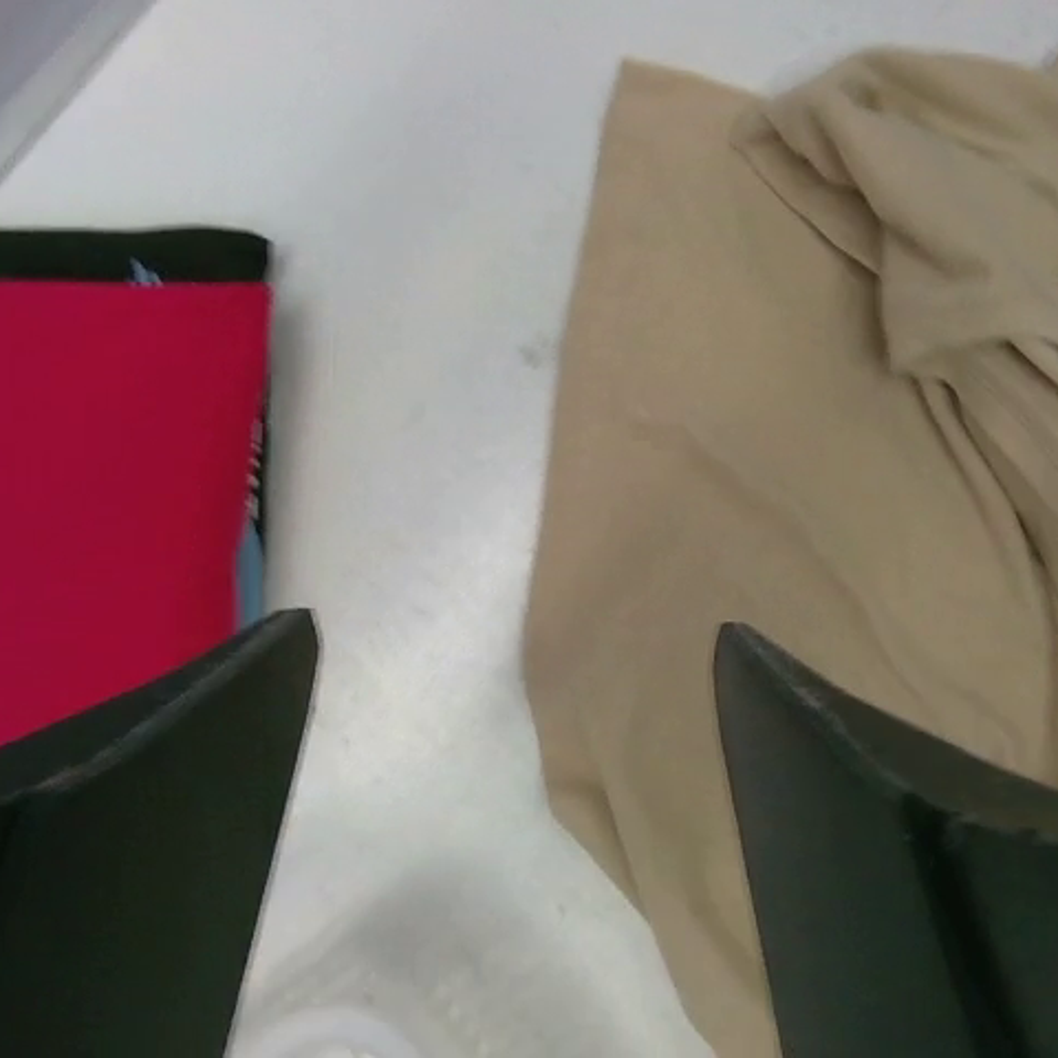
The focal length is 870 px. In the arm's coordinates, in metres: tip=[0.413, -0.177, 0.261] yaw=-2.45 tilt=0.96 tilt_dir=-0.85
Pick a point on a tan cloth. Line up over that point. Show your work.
Tan cloth: pixel (880, 353)
Going straight down, the gripper lands at: (560, 619)
Gap right in the picture ≈ 0.144 m
Gap up in the picture ≈ 0.121 m
Picture right, in the arm's axes = (cos(yaw), sin(yaw)) = (cos(-2.45), sin(-2.45)) = (-0.770, -0.638)
Picture up, in the arm's axes = (-sin(yaw), cos(yaw)) = (0.638, -0.770)
Move = gap right * picture right + gap up * picture up = 0.144 * (-0.770, -0.638) + 0.121 * (0.638, -0.770) = (-0.034, -0.185) m
Goal = tip + move = (0.413, -0.177) + (-0.034, -0.185) = (0.379, -0.362) m
Distance to move = sqrt((-0.034)^2 + (-0.185)^2) = 0.188 m
Lined up to begin with (within 0.02 m)? 0.188 >= 0.02, so no
